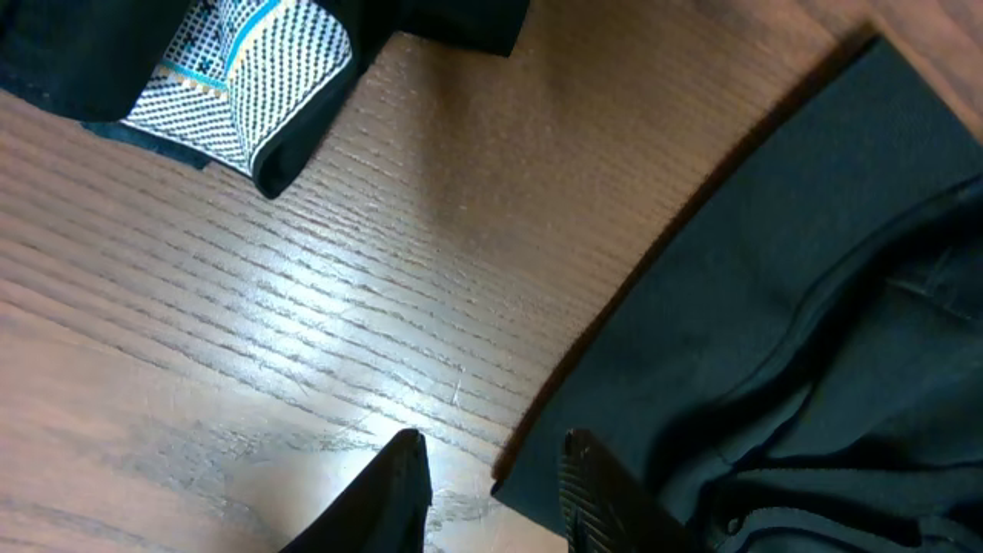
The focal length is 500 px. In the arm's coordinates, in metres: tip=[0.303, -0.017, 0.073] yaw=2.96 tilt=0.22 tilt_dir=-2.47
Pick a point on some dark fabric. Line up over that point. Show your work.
Dark fabric: pixel (784, 355)
Where the gripper would land: (457, 304)
Gap right in the picture ≈ 0.123 m
Gap up in the picture ≈ -0.022 m
Picture right, in the arm's axes = (cos(yaw), sin(yaw)) = (cos(2.96), sin(2.96)) = (-0.984, 0.181)
Picture up, in the arm's axes = (-sin(yaw), cos(yaw)) = (-0.181, -0.984)
Move = gap right * picture right + gap up * picture up = 0.123 * (-0.984, 0.181) + (-0.022) * (-0.181, -0.984) = (-0.117, 0.044) m
Goal = tip + move = (0.303, -0.017) + (-0.117, 0.044) = (0.186, 0.027) m
Length of the move = sqrt((-0.117)^2 + 0.044^2) = 0.125 m
Lined up to begin with (within 0.02 m)? 0.125 >= 0.02, so no
